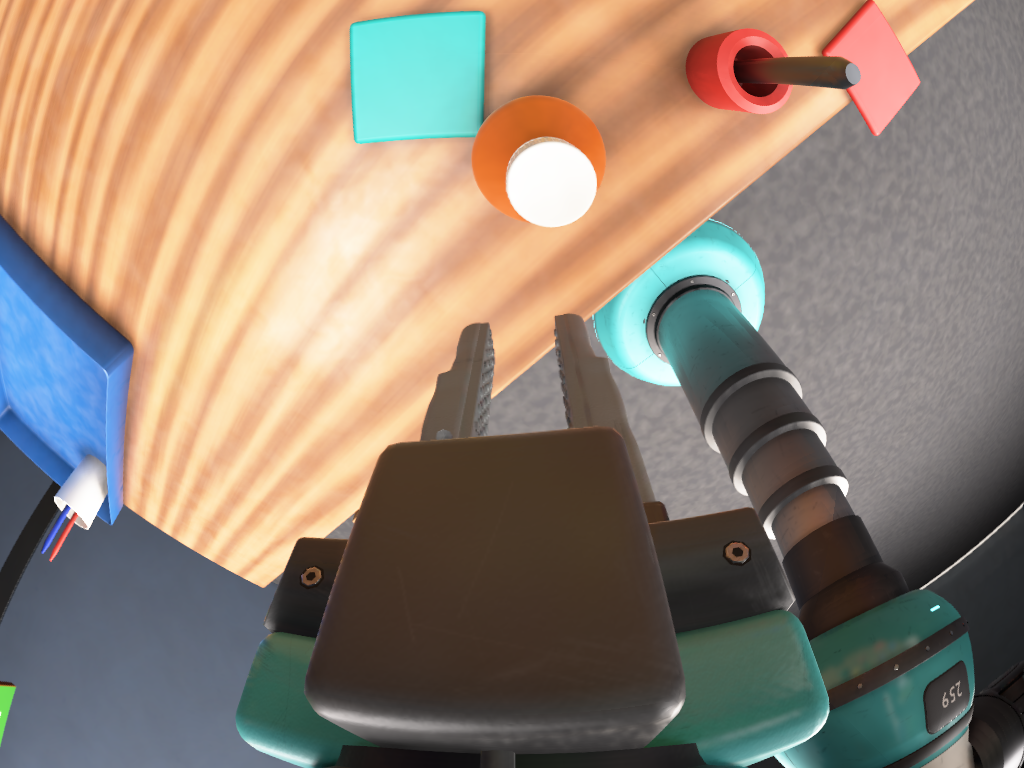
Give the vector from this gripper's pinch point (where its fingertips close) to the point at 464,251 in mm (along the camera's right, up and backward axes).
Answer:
(-40, 80, -134)

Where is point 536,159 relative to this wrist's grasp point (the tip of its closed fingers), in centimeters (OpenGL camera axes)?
(0.2, 4.8, 5.5)

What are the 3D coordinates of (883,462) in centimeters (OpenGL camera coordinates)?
(203.3, -43.0, -164.5)

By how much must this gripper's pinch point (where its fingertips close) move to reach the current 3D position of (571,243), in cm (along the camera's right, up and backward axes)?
(3.9, 8.5, -13.0)

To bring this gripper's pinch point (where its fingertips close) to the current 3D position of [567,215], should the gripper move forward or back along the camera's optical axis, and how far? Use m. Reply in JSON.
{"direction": "back", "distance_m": 0.045}

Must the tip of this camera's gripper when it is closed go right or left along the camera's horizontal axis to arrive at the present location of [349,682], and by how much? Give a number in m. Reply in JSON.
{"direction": "left", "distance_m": 0.018}

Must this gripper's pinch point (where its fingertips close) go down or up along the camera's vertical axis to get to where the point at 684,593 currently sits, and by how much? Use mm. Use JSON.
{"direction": "down", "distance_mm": 48}

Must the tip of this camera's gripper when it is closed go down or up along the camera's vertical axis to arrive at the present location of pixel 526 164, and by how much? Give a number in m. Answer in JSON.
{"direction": "up", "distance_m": 0.046}

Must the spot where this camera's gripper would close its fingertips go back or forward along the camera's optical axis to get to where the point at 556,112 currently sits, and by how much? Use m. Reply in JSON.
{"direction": "back", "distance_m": 0.025}

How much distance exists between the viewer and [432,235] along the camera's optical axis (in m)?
0.29

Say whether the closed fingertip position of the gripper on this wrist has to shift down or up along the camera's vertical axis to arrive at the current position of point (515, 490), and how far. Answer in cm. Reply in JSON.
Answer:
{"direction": "down", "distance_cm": 3.0}

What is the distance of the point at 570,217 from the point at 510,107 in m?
0.07

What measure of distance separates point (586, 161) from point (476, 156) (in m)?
0.07

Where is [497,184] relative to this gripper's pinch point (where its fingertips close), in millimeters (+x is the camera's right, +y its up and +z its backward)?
(-11, 61, 11)

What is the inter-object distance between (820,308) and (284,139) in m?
1.48

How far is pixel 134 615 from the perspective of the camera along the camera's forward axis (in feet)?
4.83

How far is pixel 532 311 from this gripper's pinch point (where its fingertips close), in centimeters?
17.0

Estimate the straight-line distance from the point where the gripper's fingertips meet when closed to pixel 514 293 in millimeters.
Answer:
164

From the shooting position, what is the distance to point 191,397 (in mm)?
388

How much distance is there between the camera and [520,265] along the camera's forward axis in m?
0.31
